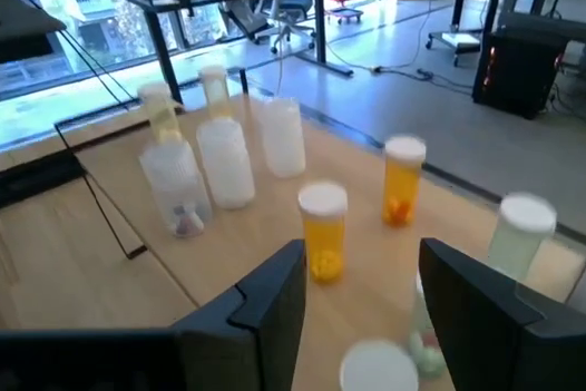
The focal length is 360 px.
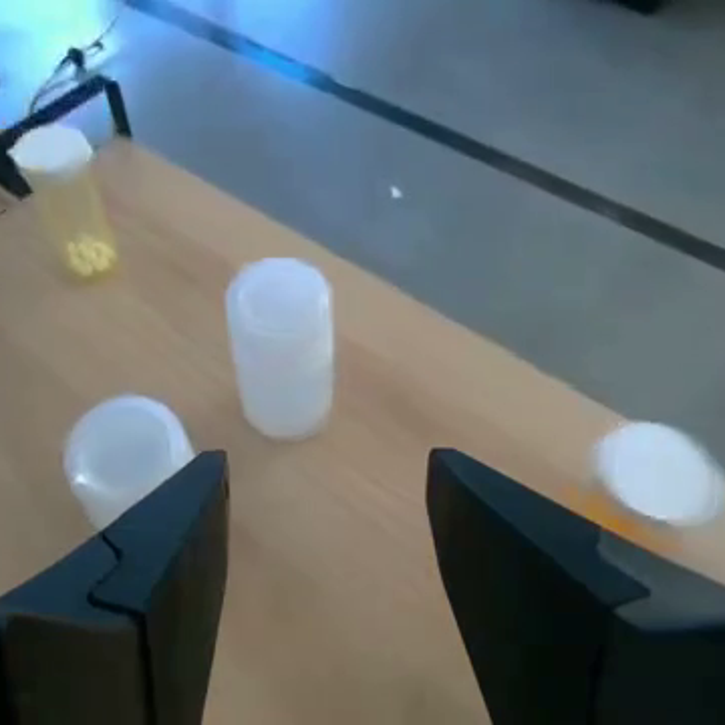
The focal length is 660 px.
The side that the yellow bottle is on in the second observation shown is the left.
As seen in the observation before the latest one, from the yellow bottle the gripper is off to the left.
